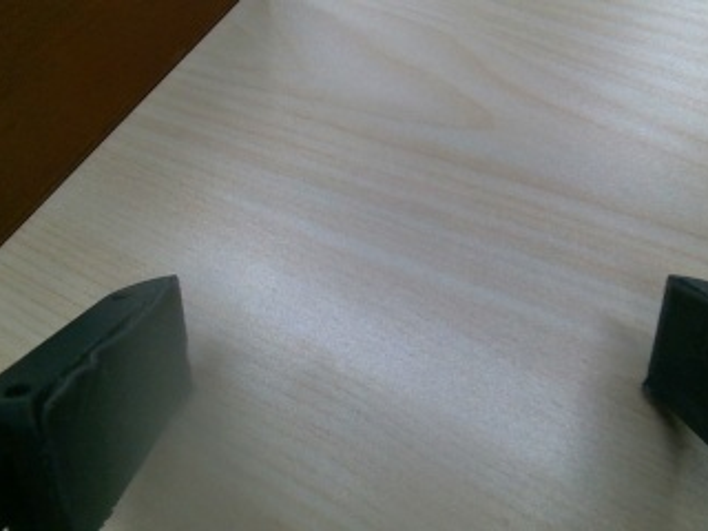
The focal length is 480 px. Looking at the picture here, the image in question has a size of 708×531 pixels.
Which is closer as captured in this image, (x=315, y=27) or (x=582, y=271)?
(x=582, y=271)

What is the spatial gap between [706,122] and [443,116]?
2.73 inches

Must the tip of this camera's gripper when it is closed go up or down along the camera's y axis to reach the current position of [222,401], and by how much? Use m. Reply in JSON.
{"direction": "down", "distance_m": 0.020}

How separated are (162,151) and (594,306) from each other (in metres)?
0.11

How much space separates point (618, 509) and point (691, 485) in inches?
0.58

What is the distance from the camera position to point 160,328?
76mm

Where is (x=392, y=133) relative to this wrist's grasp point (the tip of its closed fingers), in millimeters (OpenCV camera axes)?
(-4, -40, 12)

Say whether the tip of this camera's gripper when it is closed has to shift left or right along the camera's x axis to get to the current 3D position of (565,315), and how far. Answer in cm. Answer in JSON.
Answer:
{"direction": "right", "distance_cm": 3.1}

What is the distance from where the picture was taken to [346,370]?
3.82 inches

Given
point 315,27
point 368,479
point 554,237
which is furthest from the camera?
point 315,27

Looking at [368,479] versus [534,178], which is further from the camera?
[534,178]

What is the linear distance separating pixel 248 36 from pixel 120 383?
0.11m

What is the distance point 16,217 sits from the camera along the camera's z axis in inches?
4.52

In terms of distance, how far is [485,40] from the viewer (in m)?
0.14

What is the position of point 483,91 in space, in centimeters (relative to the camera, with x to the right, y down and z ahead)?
(3.5, -4.7, 12.9)

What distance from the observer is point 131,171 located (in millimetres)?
122

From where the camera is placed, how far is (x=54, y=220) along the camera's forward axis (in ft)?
0.38

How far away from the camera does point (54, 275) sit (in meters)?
0.11

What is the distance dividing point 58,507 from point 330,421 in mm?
48

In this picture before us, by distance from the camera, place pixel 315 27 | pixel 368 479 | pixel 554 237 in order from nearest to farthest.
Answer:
pixel 368 479 < pixel 554 237 < pixel 315 27

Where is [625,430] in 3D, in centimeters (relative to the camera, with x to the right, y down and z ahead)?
(5.2, 3.1, 8.9)

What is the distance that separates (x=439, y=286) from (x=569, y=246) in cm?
3.2

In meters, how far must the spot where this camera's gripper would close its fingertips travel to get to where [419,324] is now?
0.01

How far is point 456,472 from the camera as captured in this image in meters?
0.09

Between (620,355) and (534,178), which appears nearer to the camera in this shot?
(620,355)

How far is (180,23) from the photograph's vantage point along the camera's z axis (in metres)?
0.13

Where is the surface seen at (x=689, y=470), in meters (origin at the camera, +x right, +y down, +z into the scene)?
(0.062, 0.038, 0.085)
